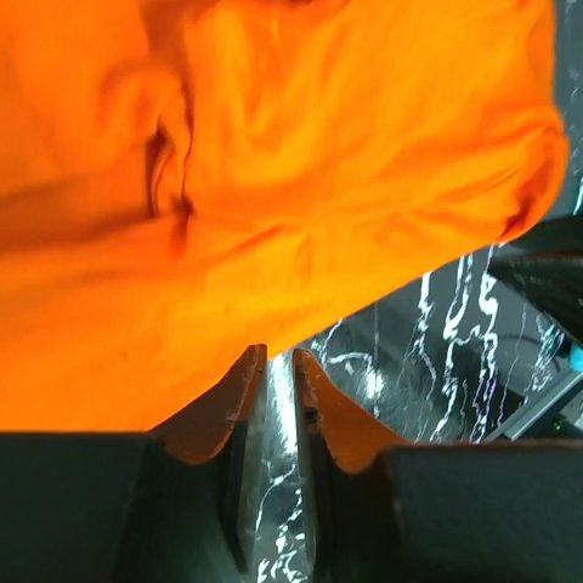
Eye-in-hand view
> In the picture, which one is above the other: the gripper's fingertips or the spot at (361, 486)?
The gripper's fingertips
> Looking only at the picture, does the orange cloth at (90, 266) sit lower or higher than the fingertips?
Higher
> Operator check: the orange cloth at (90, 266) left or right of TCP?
Left
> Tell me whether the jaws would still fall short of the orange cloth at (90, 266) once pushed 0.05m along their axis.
No
